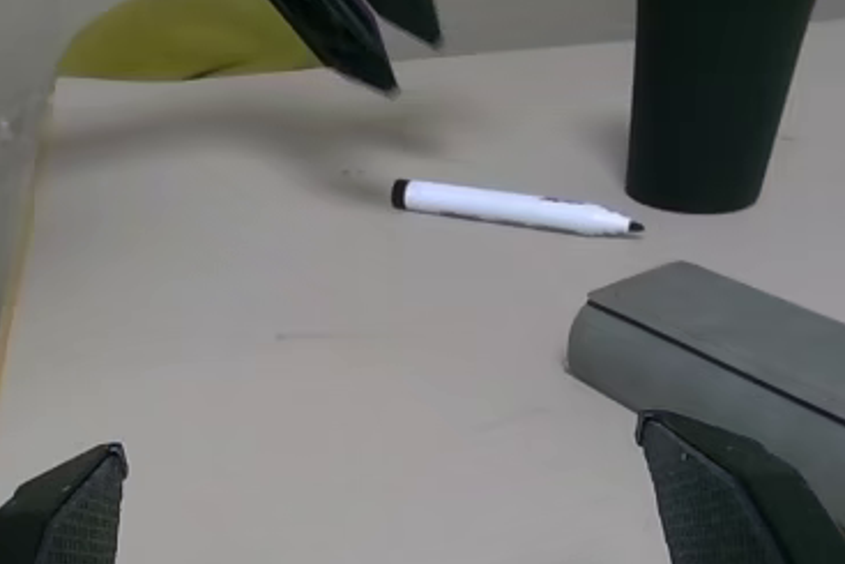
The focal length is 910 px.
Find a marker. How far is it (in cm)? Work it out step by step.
Position in the image: (583, 219)
Endpoints: (395, 192), (643, 227)
Size in pixels = √((643 − 395)² + (227 − 192)²) = 250 px
Physical size ≈ 11.0 cm
Depth = focal length × physical size / size in pixels = 910 × 11.0 / 250 = 40.0 cm
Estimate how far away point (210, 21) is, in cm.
87.2
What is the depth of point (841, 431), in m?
0.23
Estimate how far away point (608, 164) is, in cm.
47.4
